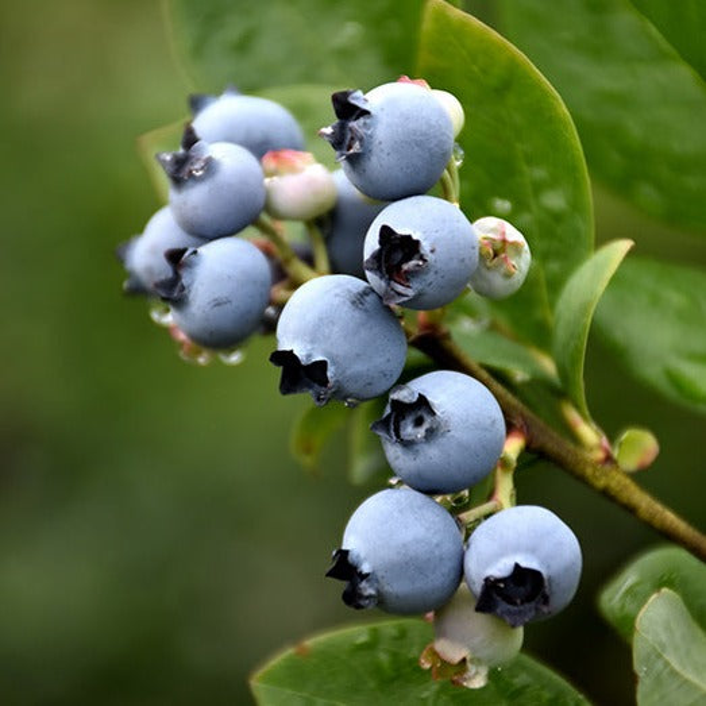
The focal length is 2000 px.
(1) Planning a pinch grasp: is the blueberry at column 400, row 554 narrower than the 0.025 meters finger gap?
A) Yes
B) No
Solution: A)
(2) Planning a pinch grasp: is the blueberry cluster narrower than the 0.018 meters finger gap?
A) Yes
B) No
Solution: B)
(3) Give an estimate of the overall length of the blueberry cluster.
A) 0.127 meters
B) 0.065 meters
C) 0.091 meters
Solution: B)
